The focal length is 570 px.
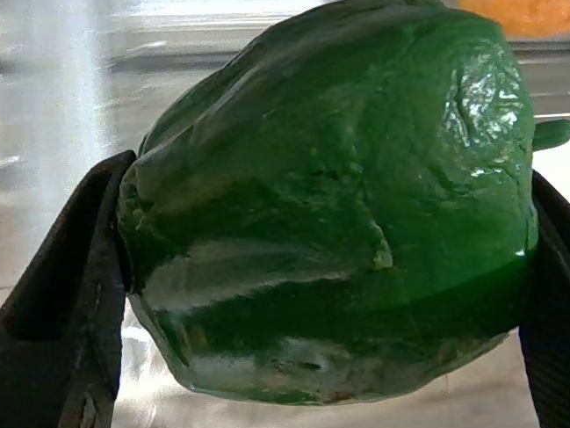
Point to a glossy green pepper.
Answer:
[338, 206]

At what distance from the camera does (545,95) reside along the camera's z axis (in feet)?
1.436

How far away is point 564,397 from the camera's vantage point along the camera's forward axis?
0.087 metres

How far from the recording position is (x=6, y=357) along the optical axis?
72 mm

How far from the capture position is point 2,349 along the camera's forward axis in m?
0.073
